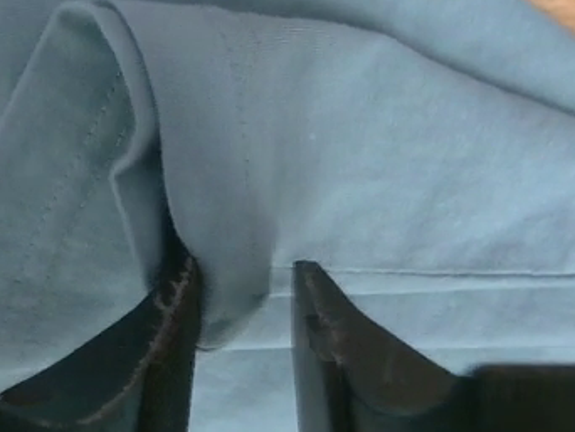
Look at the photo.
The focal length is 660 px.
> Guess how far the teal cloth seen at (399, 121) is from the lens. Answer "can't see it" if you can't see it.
15.7 cm
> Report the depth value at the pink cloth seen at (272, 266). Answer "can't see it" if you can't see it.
can't see it
